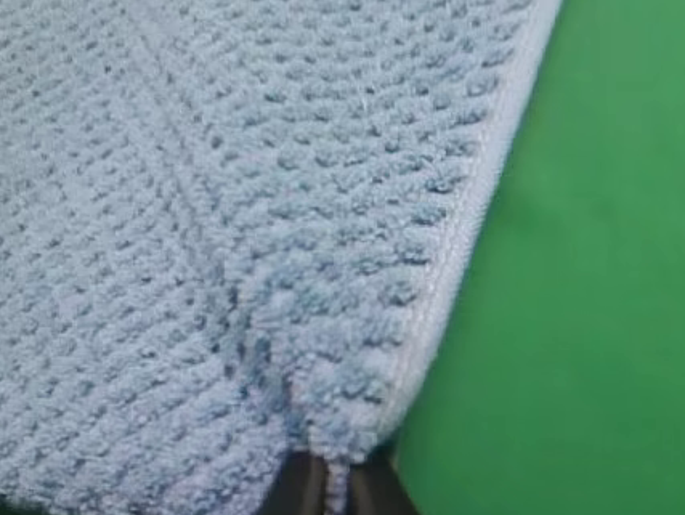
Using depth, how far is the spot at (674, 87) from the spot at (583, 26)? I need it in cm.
3.3 cm.
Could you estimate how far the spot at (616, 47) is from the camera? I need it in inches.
9.6 in.
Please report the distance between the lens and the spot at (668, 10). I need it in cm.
24.3 cm.
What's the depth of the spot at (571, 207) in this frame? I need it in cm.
23.7 cm.
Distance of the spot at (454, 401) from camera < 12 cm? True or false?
False.
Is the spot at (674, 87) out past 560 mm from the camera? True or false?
False.
